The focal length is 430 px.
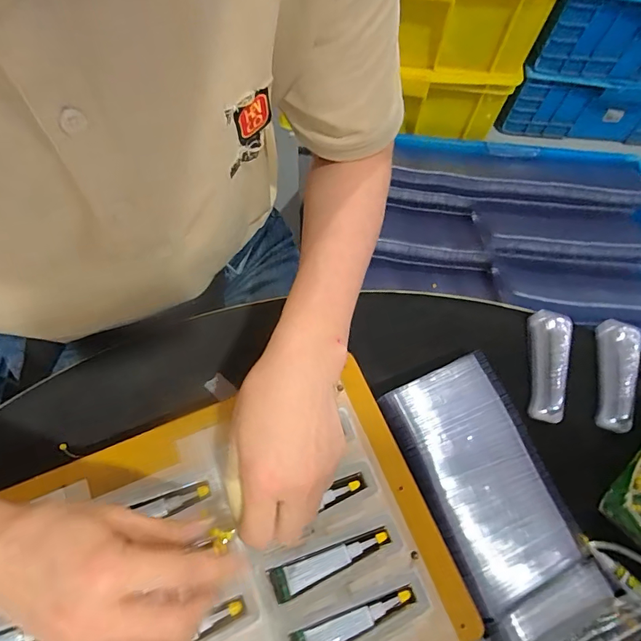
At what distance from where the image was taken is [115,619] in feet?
0.685

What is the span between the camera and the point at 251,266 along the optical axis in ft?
1.656

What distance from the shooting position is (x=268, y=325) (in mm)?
409

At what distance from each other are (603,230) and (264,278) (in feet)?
1.775

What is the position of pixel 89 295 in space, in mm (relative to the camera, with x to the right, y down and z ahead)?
(-162, -17, 299)

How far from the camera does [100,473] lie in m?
0.332

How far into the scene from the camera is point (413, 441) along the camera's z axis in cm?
35.4

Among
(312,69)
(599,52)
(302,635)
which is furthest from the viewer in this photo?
(599,52)

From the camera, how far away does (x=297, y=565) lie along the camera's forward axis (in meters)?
0.315

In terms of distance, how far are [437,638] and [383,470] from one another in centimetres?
11.4

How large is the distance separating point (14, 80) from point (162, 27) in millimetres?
62

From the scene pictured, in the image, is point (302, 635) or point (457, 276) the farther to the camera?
point (457, 276)

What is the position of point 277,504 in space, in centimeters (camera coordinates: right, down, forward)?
(-2.5, 10.9, 25.3)

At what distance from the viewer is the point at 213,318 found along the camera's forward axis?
42.8cm

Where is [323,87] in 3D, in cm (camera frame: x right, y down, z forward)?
(0.2, -14.5, 26.6)

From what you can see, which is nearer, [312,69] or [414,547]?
[312,69]

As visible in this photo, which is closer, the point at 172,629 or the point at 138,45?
the point at 138,45

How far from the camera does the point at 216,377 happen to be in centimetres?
40.1

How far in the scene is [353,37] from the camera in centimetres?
24.0

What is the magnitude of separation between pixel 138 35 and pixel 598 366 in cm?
44.4

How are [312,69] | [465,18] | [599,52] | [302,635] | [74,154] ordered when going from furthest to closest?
[599,52] → [465,18] → [302,635] → [312,69] → [74,154]

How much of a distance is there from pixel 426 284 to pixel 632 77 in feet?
1.481

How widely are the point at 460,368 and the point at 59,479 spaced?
0.348 m
